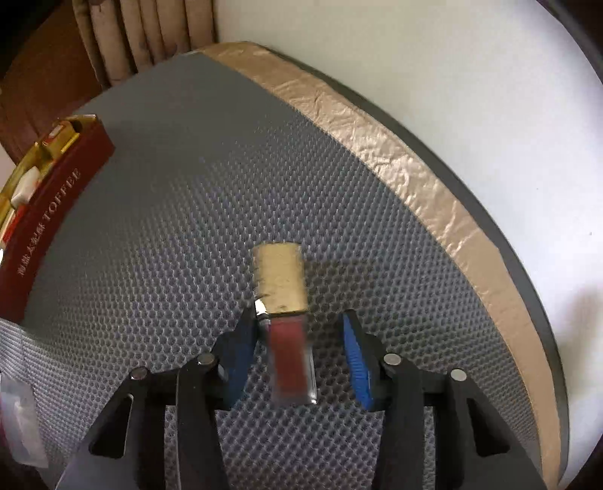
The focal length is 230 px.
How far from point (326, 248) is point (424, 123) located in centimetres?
19.4

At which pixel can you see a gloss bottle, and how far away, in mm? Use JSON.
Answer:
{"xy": [292, 362], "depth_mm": 106}

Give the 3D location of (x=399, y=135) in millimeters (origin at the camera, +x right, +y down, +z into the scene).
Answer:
(113, -137, 220)

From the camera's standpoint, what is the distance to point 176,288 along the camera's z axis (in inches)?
5.37

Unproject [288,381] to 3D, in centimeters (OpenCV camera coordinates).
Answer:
(-0.5, 6.2, 10.2)

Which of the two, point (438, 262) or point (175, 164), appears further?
point (175, 164)

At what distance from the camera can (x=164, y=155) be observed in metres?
0.184

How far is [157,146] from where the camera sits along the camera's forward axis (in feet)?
0.622

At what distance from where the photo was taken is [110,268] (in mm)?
137

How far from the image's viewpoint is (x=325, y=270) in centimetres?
14.8

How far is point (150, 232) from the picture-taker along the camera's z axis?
151 millimetres

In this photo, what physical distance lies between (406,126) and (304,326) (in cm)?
25.3

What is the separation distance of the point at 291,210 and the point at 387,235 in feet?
0.237

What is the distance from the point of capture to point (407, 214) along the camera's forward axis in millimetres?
170

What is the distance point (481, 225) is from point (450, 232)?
0.182 ft

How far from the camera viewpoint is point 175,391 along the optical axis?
65 mm

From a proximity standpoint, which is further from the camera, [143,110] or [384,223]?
[143,110]

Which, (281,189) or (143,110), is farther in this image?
(143,110)
